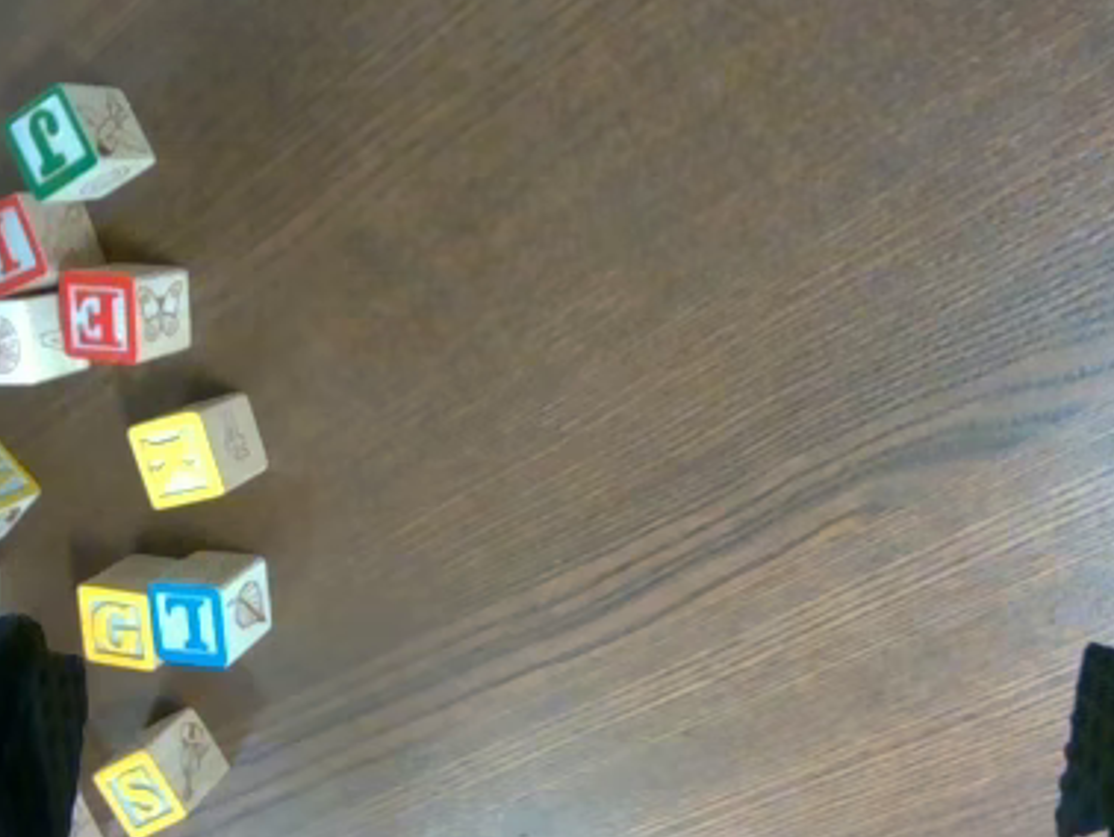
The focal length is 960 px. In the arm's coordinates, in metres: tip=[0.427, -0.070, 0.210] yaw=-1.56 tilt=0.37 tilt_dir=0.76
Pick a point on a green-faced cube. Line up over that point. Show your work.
Green-faced cube: pixel (75, 137)
Where the gripper would land: (710, 334)
Gap right in the picture ≈ -0.205 m
Gap up in the picture ≈ 0.062 m
Picture right, in the arm's axes = (cos(yaw), sin(yaw)) = (cos(-1.56), sin(-1.56)) = (0.011, -1.000)
Picture up, in the arm's axes = (-sin(yaw), cos(yaw)) = (1.000, 0.011)
Move = gap right × picture right + gap up × picture up = -0.205 × (0.011, -1.000) + 0.062 × (1.000, 0.011) = (0.060, 0.206) m
Target = tip + move = (0.427, -0.070) + (0.060, 0.206) = (0.487, 0.136) m
Distance to move = √(0.060² + 0.206²) = 0.215 m
Lined up before the move (within 0.02 m)? 0.215 ≥ 0.02, so no
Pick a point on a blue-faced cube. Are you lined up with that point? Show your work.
Blue-faced cube: pixel (213, 608)
Where the gripper would land: (710, 334)
Gap right in the picture ≈ -0.165 m
Gap up in the picture ≈ -0.100 m
Picture right, in the arm's axes = (cos(yaw), sin(yaw)) = (cos(-1.56), sin(-1.56)) = (0.011, -1.000)
Picture up, in the arm's axes = (-sin(yaw), cos(yaw)) = (1.000, 0.011)
Move = gap right × picture right + gap up × picture up = -0.165 × (0.011, -1.000) + (-0.100) × (1.000, 0.011) = (-0.102, 0.164) m
Target = tip + move = (0.427, -0.070) + (-0.102, 0.164) = (0.325, 0.094) m
Distance to move = √((-0.102)² + 0.164²) = 0.193 m
Lined up (within 0.02 m)? 0.193 ≥ 0.02, so no
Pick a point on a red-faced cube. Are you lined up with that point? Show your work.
Red-faced cube: pixel (119, 299)
Where the gripper would land: (710, 334)
Gap right in the picture ≈ -0.193 m
Gap up in the picture ≈ 0.008 m
Picture right, in the arm's axes = (cos(yaw), sin(yaw)) = (cos(-1.56), sin(-1.56)) = (0.011, -1.000)
Picture up, in the arm's axes = (-sin(yaw), cos(yaw)) = (1.000, 0.011)
Move = gap right × picture right + gap up × picture up = -0.193 × (0.011, -1.000) + 0.008 × (1.000, 0.011) = (0.006, 0.193) m
Target = tip + move = (0.427, -0.070) + (0.006, 0.193) = (0.433, 0.123) m
Distance to move = √(0.006² + 0.193²) = 0.193 m
Lined up (within 0.02 m)? 0.193 ≥ 0.02, so no
